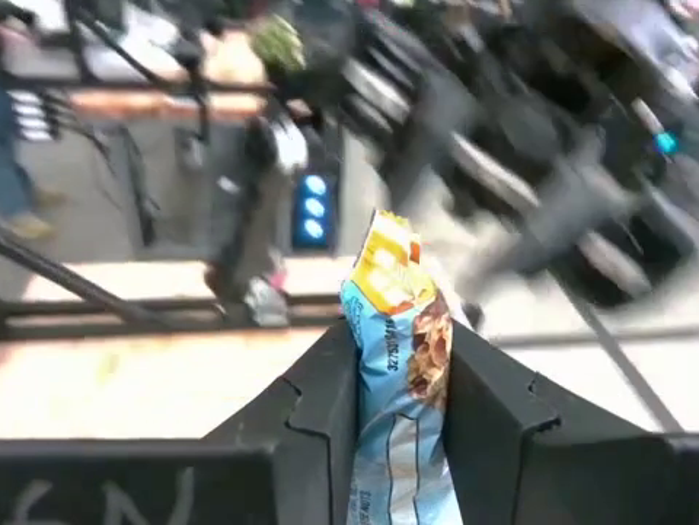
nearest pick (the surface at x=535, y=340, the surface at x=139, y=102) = the surface at x=139, y=102
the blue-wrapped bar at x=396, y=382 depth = 9 centimeters
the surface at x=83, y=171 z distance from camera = 224 centimeters
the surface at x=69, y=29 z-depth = 160 centimeters
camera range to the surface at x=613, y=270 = 21 centimeters
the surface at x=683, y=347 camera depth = 207 centimeters
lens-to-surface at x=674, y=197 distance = 316 centimeters
